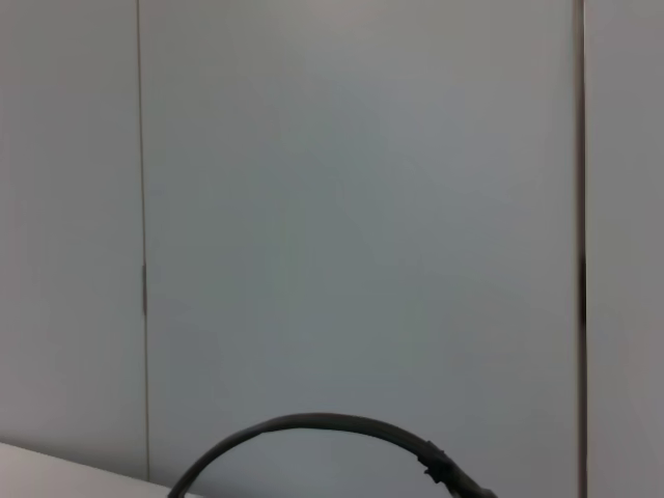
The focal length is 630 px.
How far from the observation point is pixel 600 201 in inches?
15.39

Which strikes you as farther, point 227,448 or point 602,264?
point 227,448

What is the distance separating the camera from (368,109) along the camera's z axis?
472 mm

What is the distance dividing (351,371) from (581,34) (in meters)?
0.284

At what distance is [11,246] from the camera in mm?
675

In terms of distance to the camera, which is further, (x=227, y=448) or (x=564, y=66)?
(x=227, y=448)

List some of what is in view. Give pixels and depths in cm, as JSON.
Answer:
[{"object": "wall", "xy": [353, 208], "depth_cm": 48.1}]

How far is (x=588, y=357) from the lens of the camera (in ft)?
1.304

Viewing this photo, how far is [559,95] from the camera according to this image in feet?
1.319

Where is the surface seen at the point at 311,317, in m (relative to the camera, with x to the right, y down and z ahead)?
(-0.022, 0.054, 0.504)

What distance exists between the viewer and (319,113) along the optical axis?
493mm

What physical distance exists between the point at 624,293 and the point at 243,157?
312mm

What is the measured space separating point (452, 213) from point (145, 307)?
1.032 feet

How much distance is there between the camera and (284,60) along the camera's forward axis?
50.8 centimetres

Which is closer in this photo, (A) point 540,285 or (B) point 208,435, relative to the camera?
(A) point 540,285

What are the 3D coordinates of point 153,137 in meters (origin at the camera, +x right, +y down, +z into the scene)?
(-0.171, -0.104, 0.581)

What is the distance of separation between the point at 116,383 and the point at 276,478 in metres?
0.197

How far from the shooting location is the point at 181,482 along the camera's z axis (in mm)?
573
